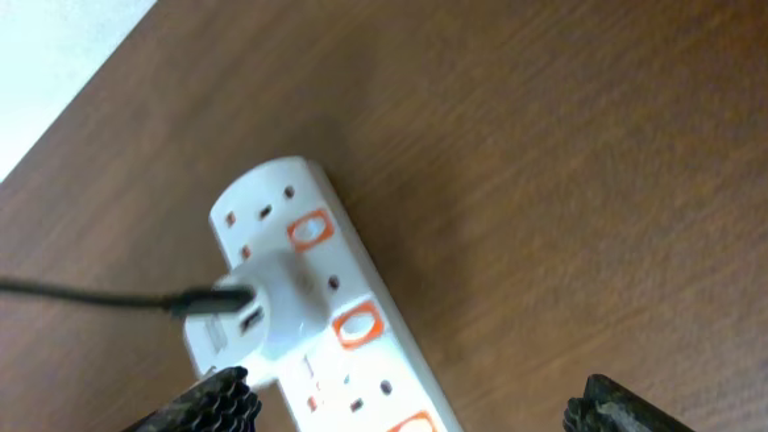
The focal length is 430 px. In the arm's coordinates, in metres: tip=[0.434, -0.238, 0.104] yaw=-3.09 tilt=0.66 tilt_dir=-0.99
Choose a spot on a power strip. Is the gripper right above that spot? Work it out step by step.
Power strip: pixel (279, 198)
Going straight down, the gripper lands at: (508, 340)
Gap right in the picture ≈ -0.113 m
Gap up in the picture ≈ 0.071 m
Picture right, in the arm's axes = (cos(yaw), sin(yaw)) = (cos(-3.09), sin(-3.09)) = (-0.999, -0.052)
Picture up, in the arm's axes = (-sin(yaw), cos(yaw)) = (0.052, -0.999)
Move = gap right × picture right + gap up × picture up = -0.113 × (-0.999, -0.052) + 0.071 × (0.052, -0.999) = (0.117, -0.065) m
New position = tip + move = (0.434, -0.238) + (0.117, -0.065) = (0.551, -0.303) m
Distance to move = √(0.117² + (-0.065)²) = 0.134 m
Lined up (within 0.02 m)? 0.134 ≥ 0.02, so no
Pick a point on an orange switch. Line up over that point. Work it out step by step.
Orange switch: pixel (357, 323)
Going straight down, the gripper lands at: (508, 340)
Gap right in the picture ≈ -0.066 m
Gap up in the picture ≈ 0.007 m
Picture right, in the arm's axes = (cos(yaw), sin(yaw)) = (cos(-3.09), sin(-3.09)) = (-0.999, -0.052)
Picture up, in the arm's axes = (-sin(yaw), cos(yaw)) = (0.052, -0.999)
Move = gap right × picture right + gap up × picture up = -0.066 × (-0.999, -0.052) + 0.007 × (0.052, -0.999) = (0.066, -0.004) m
New position = tip + move = (0.434, -0.238) + (0.066, -0.004) = (0.500, -0.242) m
Distance to move = √(0.066² + (-0.004)²) = 0.066 m
Lined up before the move (within 0.02 m)? 0.066 ≥ 0.02, so no
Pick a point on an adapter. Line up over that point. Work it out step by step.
Adapter: pixel (270, 302)
Going straight down, the gripper lands at: (508, 340)
Gap right in the picture ≈ -0.087 m
Gap up in the picture ≈ 0.018 m
Picture right, in the arm's axes = (cos(yaw), sin(yaw)) = (cos(-3.09), sin(-3.09)) = (-0.999, -0.052)
Picture up, in the arm's axes = (-sin(yaw), cos(yaw)) = (0.052, -0.999)
Move = gap right × picture right + gap up × picture up = -0.087 × (-0.999, -0.052) + 0.018 × (0.052, -0.999) = (0.088, -0.013) m
New position = tip + move = (0.434, -0.238) + (0.088, -0.013) = (0.522, -0.251) m
Distance to move = √(0.088² + (-0.013)²) = 0.089 m
Lined up before the move (within 0.02 m)? 0.089 ≥ 0.02, so no
